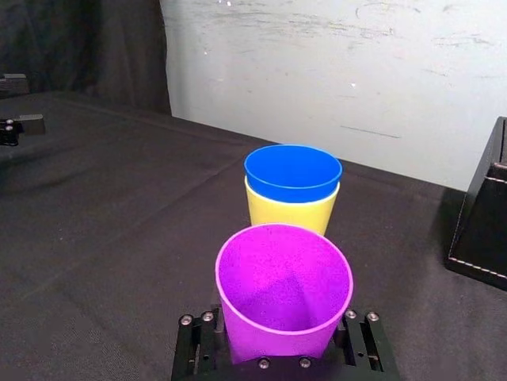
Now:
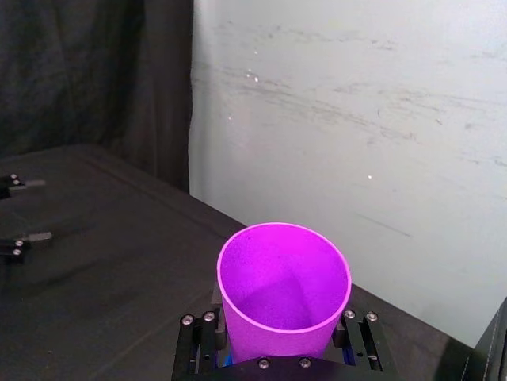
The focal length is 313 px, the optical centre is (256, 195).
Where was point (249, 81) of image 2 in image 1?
[222, 7]
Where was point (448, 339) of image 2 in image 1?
[444, 188]
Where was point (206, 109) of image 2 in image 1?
[180, 48]
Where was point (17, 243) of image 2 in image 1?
[8, 121]
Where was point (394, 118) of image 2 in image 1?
[373, 16]
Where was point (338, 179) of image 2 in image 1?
[322, 94]
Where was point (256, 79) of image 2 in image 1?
[228, 4]
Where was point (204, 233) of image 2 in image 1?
[198, 141]
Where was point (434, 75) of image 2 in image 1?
out of view
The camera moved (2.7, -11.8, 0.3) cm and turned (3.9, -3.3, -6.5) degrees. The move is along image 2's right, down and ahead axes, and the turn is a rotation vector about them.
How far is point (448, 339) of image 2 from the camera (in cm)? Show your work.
Match in image 1: (444, 188)
Lens distortion: small
With the camera's turn undone = (444, 188) rotated by (-3.9, 3.3, 6.5) degrees = (468, 233)
Disparity in y = 233 - 339 = -106 px
Pixels from centre = 233 - 195 = 38 px
Depth = (focal length * move down - pixels from centre * move ahead) / disparity = (313 * (-11.8) - 38 * 0.3) / (-106) = (-3693.4 - 11.4) / (-106) = -3704.8 / (-106) = 35.0 cm
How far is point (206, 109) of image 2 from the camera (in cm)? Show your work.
Match in image 1: (180, 48)
Lens distortion: small
With the camera's turn undone = (180, 48) rotated by (-3.9, 3.3, 6.5) degrees = (216, 68)
Disparity in y = 68 - 109 = -41 px
Pixels from centre = 68 - 195 = -127 px
Depth = (focal length * move down - pixels from centre * move ahead) / disparity = (313 * (-11.8) - (-127) * 0.3) / (-41) = (-3693.4 - (-38.1)) / (-41) = -3655.3 / (-41) = 89.2 cm
